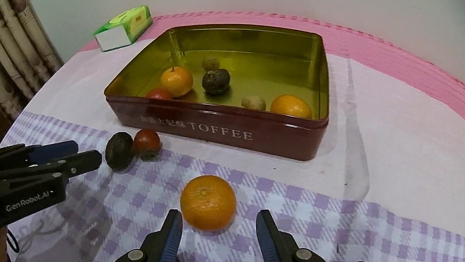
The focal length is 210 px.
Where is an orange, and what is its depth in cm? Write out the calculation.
Position in the image: (207, 198)
Opposite edges: (207, 175), (207, 231)
Apparent size = 231 - 175 = 56 px
Real size: about 4.1 cm
Depth = focal length * real size / apparent size = 210 * 4.1 / 56 = 15.4 cm
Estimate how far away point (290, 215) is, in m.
0.156
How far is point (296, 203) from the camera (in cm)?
15.9
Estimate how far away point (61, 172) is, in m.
0.127
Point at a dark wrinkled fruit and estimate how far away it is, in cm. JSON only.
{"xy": [215, 82], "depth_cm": 22.9}
